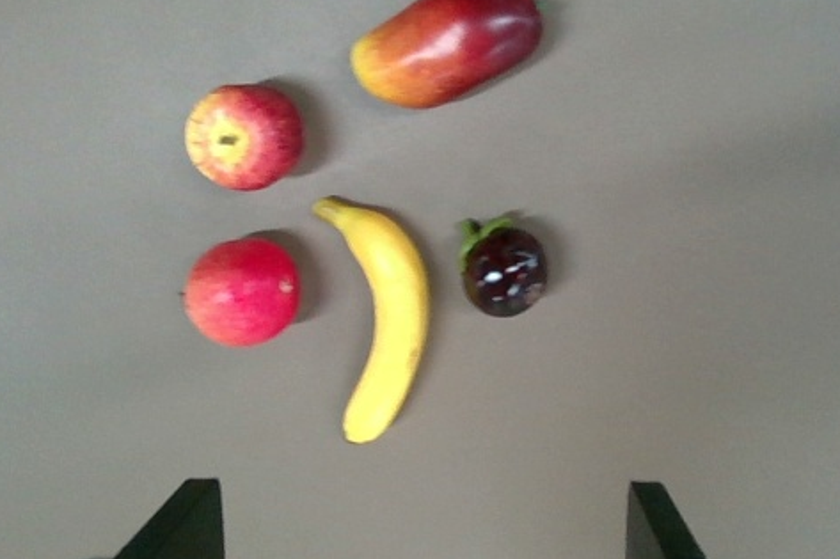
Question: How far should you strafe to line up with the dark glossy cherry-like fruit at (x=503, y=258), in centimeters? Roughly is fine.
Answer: Right: 3 centimeters

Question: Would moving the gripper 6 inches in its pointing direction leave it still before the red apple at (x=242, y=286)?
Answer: Yep

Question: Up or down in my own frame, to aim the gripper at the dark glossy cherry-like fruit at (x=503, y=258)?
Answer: Up

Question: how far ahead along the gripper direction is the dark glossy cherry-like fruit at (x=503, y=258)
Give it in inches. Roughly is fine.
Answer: Approximately 11 inches

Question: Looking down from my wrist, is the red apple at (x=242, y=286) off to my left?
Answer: Yep

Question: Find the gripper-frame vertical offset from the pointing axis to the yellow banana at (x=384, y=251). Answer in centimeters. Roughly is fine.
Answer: Up: 4 centimeters

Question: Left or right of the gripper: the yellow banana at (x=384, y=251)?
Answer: Left

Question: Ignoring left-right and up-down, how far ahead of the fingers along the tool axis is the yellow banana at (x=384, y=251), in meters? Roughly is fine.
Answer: Approximately 0.31 meters

